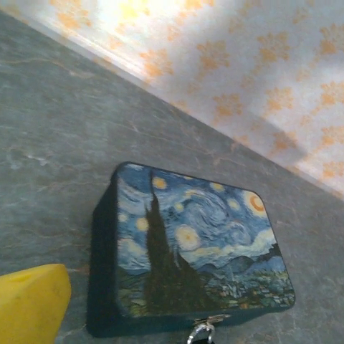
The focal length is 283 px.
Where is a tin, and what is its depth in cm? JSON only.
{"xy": [194, 243], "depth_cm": 23.6}
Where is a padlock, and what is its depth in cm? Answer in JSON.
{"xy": [201, 332], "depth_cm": 23.8}
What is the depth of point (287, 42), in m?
0.436
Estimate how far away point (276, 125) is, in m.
0.544
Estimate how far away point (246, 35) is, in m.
0.431
